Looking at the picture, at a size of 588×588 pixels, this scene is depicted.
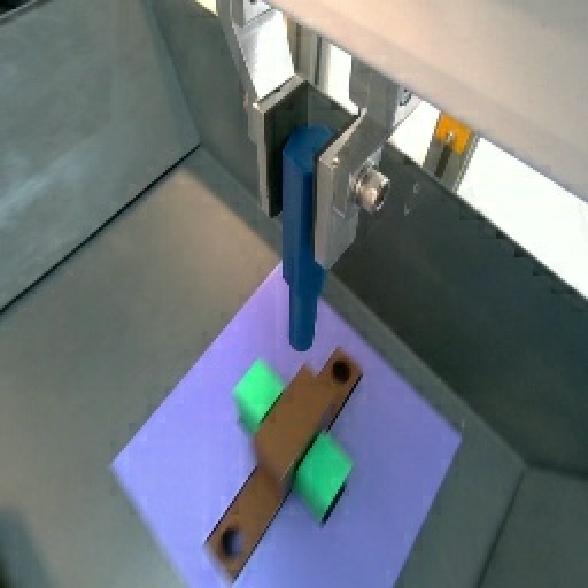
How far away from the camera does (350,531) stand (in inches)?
11.91

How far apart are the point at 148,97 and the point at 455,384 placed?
500 millimetres

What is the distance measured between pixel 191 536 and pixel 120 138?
40.2cm

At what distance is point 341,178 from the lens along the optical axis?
0.377 ft

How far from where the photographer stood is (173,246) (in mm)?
482

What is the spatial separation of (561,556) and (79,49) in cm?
67.8

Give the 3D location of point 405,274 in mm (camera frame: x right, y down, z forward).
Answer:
(132, -16, 402)

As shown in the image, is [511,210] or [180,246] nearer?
[180,246]

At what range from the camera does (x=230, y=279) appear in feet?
1.52

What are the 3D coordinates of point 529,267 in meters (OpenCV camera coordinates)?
(0.213, -0.017, 0.313)

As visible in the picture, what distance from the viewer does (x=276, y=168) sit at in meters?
0.14

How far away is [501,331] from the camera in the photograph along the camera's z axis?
351 millimetres

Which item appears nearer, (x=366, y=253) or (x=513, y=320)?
(x=513, y=320)

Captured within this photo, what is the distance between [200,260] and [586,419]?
433 millimetres

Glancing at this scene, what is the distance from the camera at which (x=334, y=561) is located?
11.55 inches

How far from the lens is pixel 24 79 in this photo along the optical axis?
17.27 inches

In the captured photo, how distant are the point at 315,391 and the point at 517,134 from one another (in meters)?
0.22

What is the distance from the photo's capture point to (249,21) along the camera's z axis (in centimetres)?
11.7

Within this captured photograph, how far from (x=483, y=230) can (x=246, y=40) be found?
288 millimetres

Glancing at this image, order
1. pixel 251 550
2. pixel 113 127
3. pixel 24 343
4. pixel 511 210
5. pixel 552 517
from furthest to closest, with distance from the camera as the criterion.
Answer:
1. pixel 511 210
2. pixel 113 127
3. pixel 24 343
4. pixel 552 517
5. pixel 251 550

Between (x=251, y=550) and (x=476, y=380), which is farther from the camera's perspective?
(x=476, y=380)

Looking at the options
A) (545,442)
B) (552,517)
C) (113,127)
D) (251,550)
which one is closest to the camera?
(251,550)

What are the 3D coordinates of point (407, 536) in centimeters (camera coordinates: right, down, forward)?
(10.2, 15.5, 30.2)
